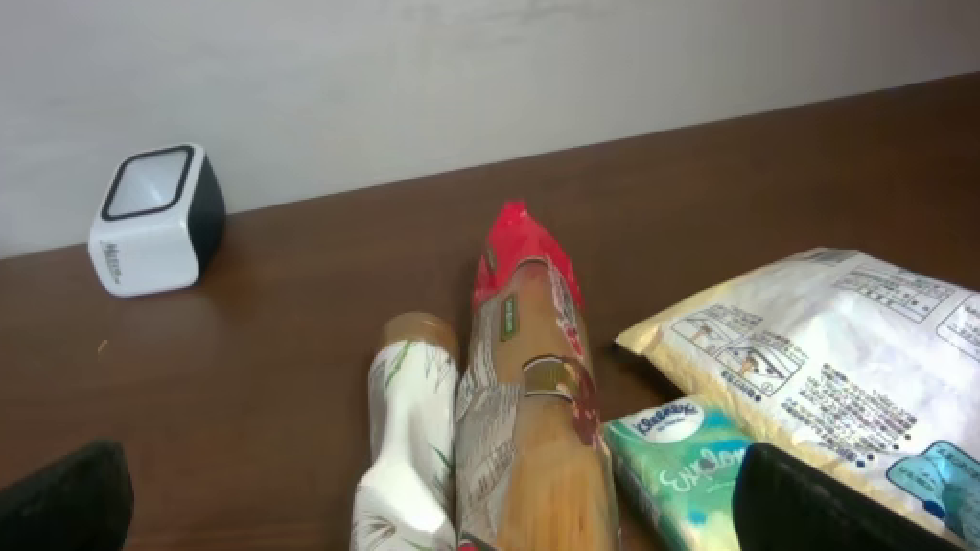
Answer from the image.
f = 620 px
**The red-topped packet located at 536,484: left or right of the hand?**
Right.

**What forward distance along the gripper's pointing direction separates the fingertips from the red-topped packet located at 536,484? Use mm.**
About 94 mm.

